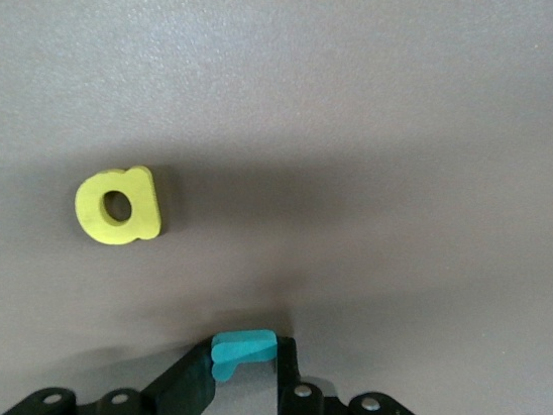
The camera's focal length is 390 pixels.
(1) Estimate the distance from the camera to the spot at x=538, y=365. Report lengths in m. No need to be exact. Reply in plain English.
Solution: In this image, the depth of the spot at x=538, y=365 is roughly 0.18 meters.
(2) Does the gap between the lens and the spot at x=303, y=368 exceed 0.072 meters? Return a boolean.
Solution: true
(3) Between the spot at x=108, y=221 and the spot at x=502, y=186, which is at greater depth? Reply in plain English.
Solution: From the camera's viewpoint, the farther of the spot at x=108, y=221 and the spot at x=502, y=186 is the spot at x=502, y=186.
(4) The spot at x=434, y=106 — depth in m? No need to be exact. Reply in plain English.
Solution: From the viewpoint of this photo, the spot at x=434, y=106 is 0.15 meters away.
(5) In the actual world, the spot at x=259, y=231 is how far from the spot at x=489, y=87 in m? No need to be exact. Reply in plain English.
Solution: A straight line from the spot at x=259, y=231 to the spot at x=489, y=87 would be 0.10 meters long.
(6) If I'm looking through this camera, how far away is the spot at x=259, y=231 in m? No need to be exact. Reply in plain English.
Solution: The distance from the camera to the spot at x=259, y=231 is 0.14 meters.
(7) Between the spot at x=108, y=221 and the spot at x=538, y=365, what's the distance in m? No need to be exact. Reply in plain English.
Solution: The estimated distance from the spot at x=538, y=365 to the spot at x=108, y=221 is 0.20 meters.
